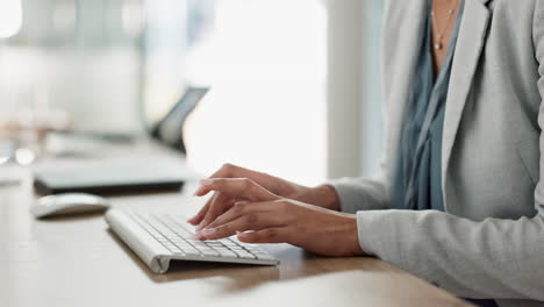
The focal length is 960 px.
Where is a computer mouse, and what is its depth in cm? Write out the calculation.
Position in the image: (68, 205)
Endpoints: (30, 208), (107, 201)
Size in pixels = √((107 - 30)² + (208 - 201)²) = 77 px
Physical size ≈ 10.7 cm
Depth = focal length · physical size / size in pixels = 960 · 10.7 / 77 = 133.4 cm
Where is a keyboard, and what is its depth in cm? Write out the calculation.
Position in the image: (178, 241)
Endpoints: (107, 222), (277, 263)
Size in pixels = √((277 - 107)² + (263 - 222)²) = 175 px
Physical size ≈ 19.3 cm
Depth = focal length · physical size / size in pixels = 960 · 19.3 / 175 = 105.9 cm
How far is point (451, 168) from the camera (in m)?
1.188
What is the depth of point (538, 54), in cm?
107.4
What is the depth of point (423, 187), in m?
1.311
